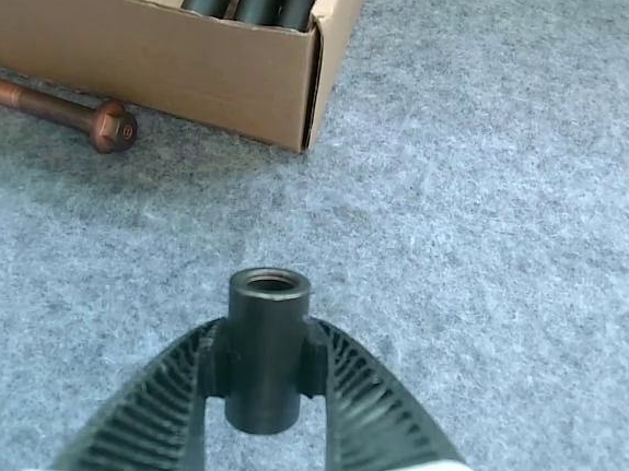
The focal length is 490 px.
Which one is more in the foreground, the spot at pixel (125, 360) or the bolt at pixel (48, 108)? the spot at pixel (125, 360)
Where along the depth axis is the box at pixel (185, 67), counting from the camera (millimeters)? 173 mm
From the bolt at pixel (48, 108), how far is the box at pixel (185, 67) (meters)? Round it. 0.06 m
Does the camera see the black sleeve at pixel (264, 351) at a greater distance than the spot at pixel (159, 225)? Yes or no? no
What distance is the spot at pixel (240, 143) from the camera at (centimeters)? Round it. 21 cm
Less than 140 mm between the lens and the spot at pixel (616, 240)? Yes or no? no
